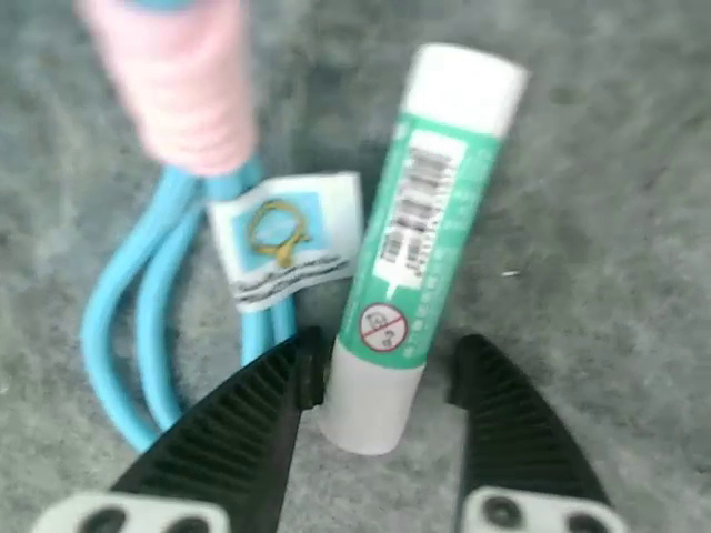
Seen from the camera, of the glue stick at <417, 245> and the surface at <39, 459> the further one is the surface at <39, 459>.
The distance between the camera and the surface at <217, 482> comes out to 3.2 inches.
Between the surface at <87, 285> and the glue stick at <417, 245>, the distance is 3.1 inches.
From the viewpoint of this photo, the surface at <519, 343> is 4.7 inches away.
